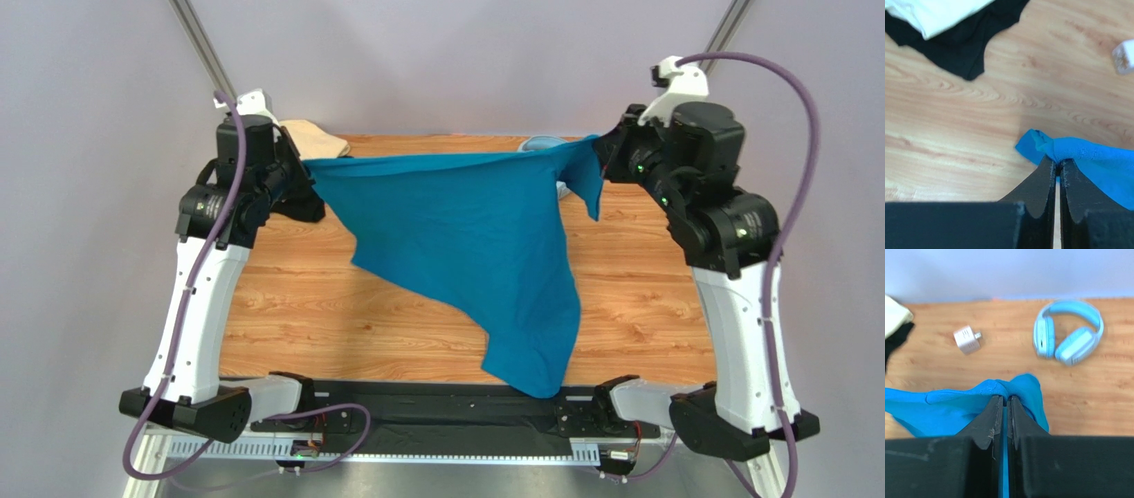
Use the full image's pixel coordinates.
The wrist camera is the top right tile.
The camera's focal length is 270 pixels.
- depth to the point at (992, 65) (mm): 530
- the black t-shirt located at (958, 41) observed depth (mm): 501
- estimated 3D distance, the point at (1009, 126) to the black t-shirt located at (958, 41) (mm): 177
